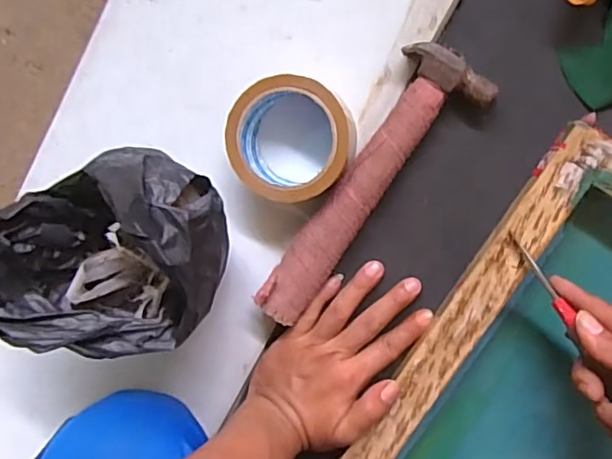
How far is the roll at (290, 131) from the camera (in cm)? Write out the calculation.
Opposite edges: (224, 139), (356, 139)
True span: about 11.1 cm
Span in pixels = 356 - 224 = 132 px
Focal length: about 560 px
Distance = focal length * true span / span in pixels = 560 * 11.1 / 132 = 47.1 cm
